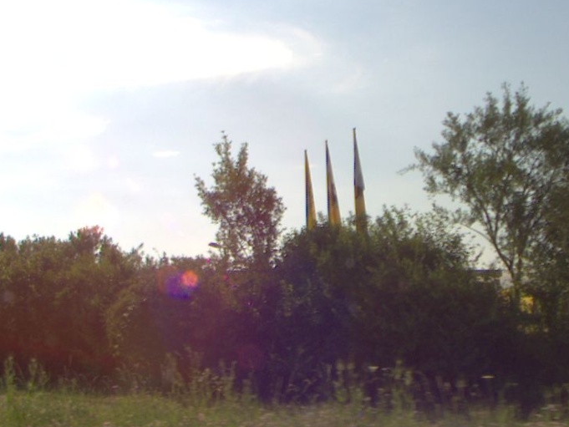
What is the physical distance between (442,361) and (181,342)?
540 centimetres

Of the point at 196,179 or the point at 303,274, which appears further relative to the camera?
the point at 196,179

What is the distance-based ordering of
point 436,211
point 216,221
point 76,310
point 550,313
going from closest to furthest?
point 550,313 < point 436,211 < point 216,221 < point 76,310

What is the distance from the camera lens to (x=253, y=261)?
16.4m

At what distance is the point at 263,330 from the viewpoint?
14062 millimetres

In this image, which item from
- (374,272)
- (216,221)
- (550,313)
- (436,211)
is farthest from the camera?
(216,221)

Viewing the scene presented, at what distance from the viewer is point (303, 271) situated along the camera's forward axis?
1420 centimetres

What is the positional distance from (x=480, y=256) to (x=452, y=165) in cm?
319

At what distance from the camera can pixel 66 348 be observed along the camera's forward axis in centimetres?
1988

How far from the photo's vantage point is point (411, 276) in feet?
43.8

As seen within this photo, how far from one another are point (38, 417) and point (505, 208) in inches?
353

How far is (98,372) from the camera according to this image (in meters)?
19.2

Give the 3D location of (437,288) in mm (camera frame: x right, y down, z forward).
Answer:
(2427, 1150, 12988)

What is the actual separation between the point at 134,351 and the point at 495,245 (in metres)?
7.43

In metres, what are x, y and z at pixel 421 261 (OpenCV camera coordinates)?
(2.42, 0.82, 14.55)

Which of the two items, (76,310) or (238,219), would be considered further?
(76,310)

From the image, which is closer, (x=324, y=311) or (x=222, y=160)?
(x=324, y=311)

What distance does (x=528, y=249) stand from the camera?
1563cm

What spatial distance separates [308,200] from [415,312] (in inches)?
983

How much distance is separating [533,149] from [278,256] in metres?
4.95

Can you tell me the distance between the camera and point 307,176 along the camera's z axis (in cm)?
3786

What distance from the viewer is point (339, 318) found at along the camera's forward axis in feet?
42.9

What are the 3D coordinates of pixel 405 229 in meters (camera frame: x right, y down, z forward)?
(2.17, 0.29, 14.84)
